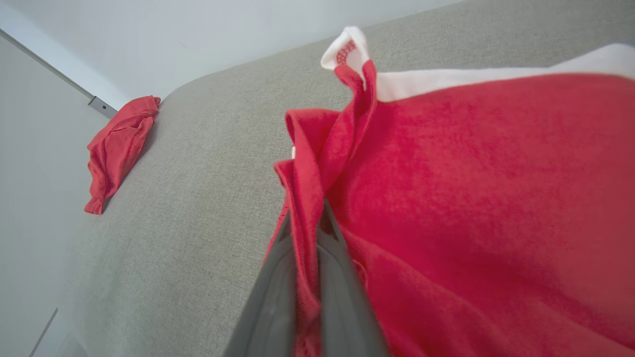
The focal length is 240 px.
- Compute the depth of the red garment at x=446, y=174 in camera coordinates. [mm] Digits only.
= 142
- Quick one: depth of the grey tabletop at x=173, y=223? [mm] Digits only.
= 253
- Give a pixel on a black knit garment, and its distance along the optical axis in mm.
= not in this picture
